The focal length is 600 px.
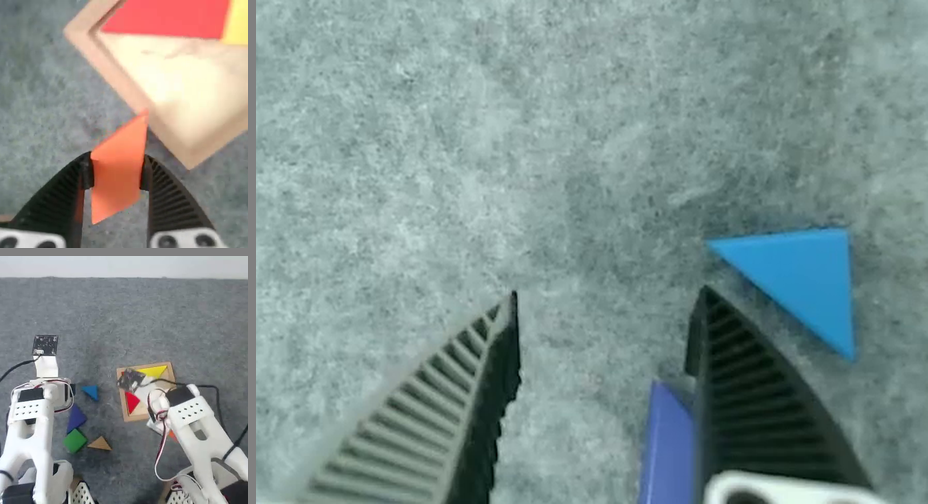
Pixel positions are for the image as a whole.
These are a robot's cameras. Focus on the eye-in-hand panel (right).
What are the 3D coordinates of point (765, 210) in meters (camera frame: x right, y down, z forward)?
(0.044, -0.011, 0.155)

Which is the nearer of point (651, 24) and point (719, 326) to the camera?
point (719, 326)

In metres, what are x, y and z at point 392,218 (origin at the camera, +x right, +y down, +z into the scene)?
(-0.054, -0.009, 0.162)

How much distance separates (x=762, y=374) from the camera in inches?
4.42

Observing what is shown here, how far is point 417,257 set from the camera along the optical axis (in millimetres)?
161

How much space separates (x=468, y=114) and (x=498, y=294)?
0.160ft

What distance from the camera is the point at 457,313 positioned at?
161mm

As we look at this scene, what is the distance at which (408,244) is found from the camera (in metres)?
0.161

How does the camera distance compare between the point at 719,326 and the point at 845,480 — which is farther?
the point at 719,326

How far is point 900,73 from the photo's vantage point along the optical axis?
152 mm

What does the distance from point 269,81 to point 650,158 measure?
10.6 cm

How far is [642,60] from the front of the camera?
0.514 feet

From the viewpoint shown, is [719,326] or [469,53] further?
[469,53]

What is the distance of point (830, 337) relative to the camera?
0.150 meters

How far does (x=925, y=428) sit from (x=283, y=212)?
0.176 m

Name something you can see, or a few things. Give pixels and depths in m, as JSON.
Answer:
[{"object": "light blue triangle", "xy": [802, 279], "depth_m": 0.149}]

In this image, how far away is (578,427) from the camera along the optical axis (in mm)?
159
